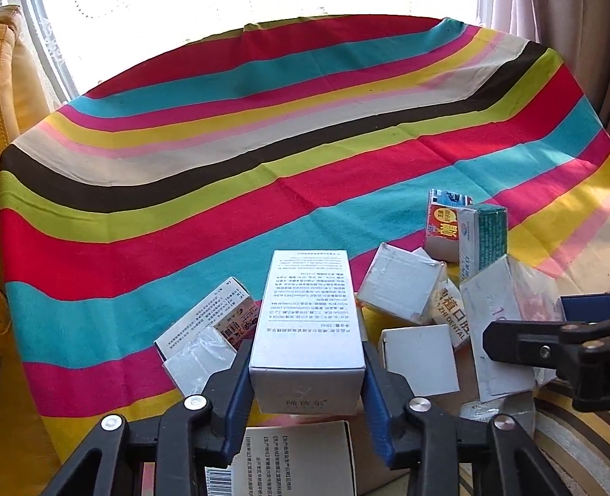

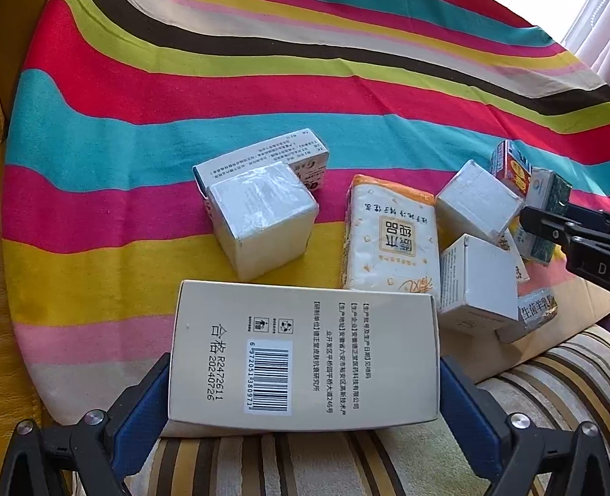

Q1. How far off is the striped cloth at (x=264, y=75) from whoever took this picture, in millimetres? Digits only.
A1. 239

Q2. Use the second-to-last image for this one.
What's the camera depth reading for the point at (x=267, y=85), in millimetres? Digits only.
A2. 462

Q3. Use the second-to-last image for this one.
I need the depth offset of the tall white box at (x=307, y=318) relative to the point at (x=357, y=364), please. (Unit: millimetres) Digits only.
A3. 21

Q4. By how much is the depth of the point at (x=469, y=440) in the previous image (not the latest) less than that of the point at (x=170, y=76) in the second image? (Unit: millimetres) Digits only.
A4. 152

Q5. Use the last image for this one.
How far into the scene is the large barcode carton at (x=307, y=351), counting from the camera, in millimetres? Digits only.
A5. 90

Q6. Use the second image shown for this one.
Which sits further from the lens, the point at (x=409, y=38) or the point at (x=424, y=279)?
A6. point at (x=409, y=38)

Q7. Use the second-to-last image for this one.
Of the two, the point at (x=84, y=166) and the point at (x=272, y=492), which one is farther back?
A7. point at (x=84, y=166)

